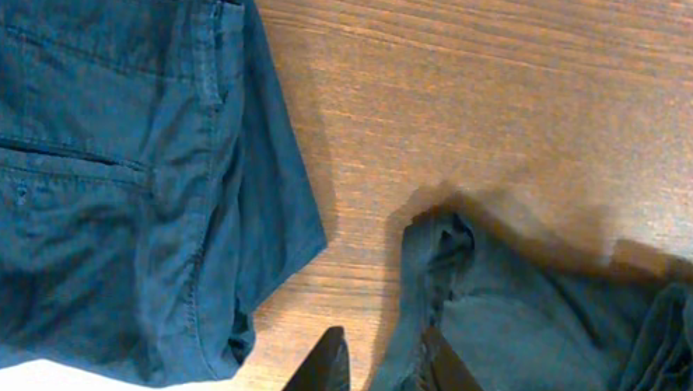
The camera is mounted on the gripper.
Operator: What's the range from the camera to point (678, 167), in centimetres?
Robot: Depth: 27.0 centimetres.
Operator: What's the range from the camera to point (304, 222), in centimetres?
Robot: Depth: 27.2 centimetres.
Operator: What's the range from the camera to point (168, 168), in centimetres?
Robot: Depth: 24.5 centimetres.
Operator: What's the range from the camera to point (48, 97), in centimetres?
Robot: Depth: 25.5 centimetres.
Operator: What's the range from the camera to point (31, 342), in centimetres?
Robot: Depth: 25.9 centimetres.
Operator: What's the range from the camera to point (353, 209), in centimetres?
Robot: Depth: 28.7 centimetres.
